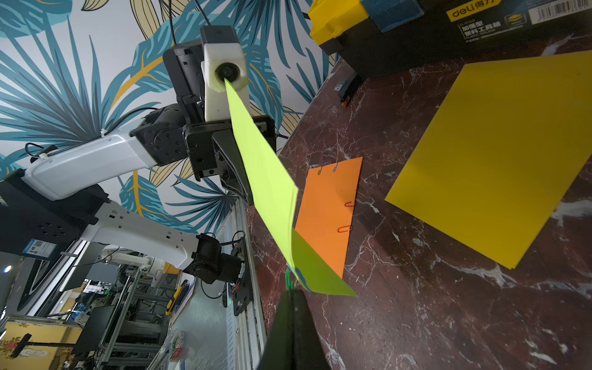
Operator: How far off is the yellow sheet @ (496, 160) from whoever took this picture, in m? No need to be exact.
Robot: In camera coordinates, the yellow sheet @ (496, 160) has a depth of 0.23 m.
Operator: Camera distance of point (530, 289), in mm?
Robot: Point (530, 289) is at a depth of 175 mm.
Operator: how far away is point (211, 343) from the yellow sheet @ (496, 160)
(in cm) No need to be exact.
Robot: The segment joining the yellow sheet @ (496, 160) and point (211, 343) has a length of 68 cm.
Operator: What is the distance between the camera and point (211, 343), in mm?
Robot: The range from the camera to point (211, 343) is 544 mm.
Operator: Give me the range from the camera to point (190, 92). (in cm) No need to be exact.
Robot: Point (190, 92) appears at a camera distance of 27 cm.
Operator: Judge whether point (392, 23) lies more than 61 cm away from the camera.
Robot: no
